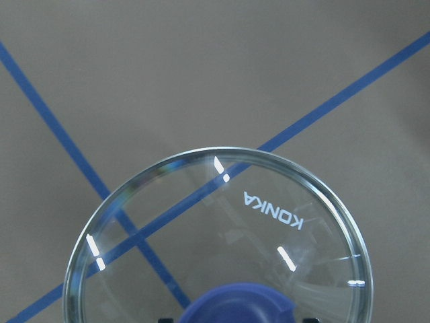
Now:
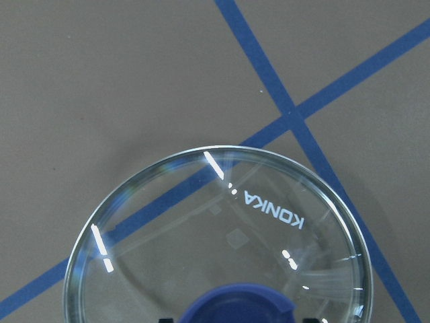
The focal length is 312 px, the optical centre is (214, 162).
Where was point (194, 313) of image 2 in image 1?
moved
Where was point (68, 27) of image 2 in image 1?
out of view
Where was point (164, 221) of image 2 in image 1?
[47, 313]
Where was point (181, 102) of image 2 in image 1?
[58, 231]
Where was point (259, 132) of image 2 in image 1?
[112, 248]
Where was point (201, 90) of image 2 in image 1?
[72, 222]
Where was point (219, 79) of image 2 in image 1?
[84, 215]
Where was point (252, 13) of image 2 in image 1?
[104, 173]
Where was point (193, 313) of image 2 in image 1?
moved
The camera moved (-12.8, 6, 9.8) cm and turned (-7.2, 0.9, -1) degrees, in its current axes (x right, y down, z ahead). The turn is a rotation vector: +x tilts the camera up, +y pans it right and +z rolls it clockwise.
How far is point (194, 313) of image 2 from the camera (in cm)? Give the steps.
In image 1: it moved, so can't triangulate
Depth ≈ 16.4 cm
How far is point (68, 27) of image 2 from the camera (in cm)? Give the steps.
In image 1: out of view, so can't triangulate
Depth ≈ 17.8 cm
